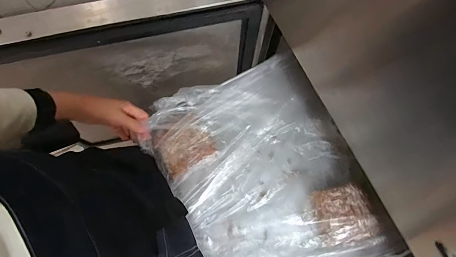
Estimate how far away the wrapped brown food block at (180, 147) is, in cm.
55.7
